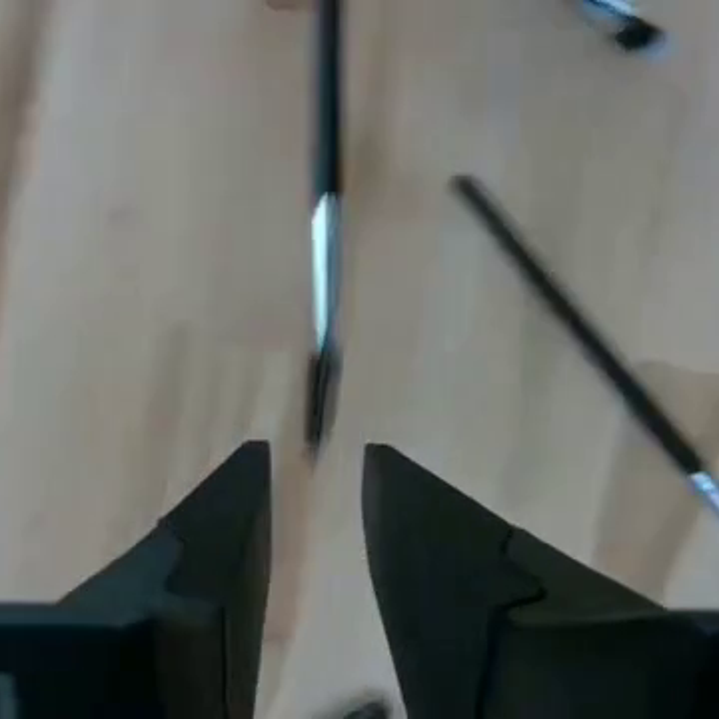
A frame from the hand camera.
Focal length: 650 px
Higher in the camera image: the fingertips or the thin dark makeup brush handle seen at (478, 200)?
The thin dark makeup brush handle seen at (478, 200) is higher in the camera image.
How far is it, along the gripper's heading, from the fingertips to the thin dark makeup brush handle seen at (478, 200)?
Moving straight along its axis, the tool tip reaches the level of the thin dark makeup brush handle seen at (478, 200) after 90 millimeters.
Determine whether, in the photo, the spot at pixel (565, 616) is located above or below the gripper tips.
In the photo, the spot at pixel (565, 616) is below the gripper tips.
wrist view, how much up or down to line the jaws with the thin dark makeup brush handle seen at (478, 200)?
In the gripper frame, the vertical correction needed to align with the thin dark makeup brush handle seen at (478, 200) is 37 millimeters up.
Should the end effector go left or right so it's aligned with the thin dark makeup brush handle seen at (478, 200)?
The thin dark makeup brush handle seen at (478, 200) is positioned to the gripper's right.
